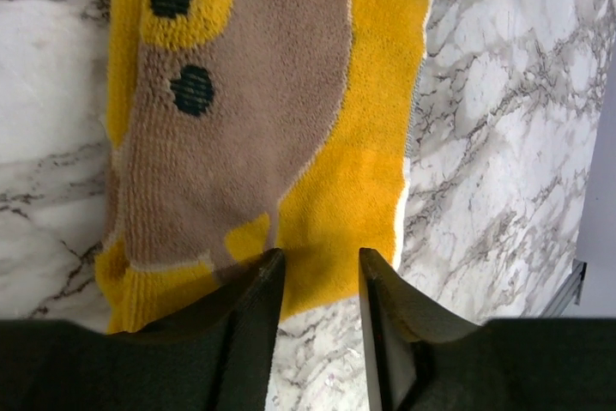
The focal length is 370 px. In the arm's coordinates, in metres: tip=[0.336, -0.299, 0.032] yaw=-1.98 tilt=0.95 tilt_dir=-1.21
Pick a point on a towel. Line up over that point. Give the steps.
Towel: pixel (261, 85)
Where the gripper would land: (309, 251)
Gap right in the image ≈ -0.025 m
Gap up in the image ≈ 0.064 m
Image right, in the arm's axes = (cos(yaw), sin(yaw)) = (cos(-1.98), sin(-1.98)) = (-0.398, -0.917)
Image up, in the arm's axes = (-sin(yaw), cos(yaw)) = (0.917, -0.398)
Move = gap right × image right + gap up × image up = -0.025 × (-0.398, -0.917) + 0.064 × (0.917, -0.398) = (0.069, -0.003) m
Goal = tip + move = (0.336, -0.299) + (0.069, -0.003) = (0.405, -0.302) m
Length of the move = √(0.069² + (-0.003)²) = 0.069 m
Lined up before the move (within 0.02 m)? 0.069 ≥ 0.02, so no
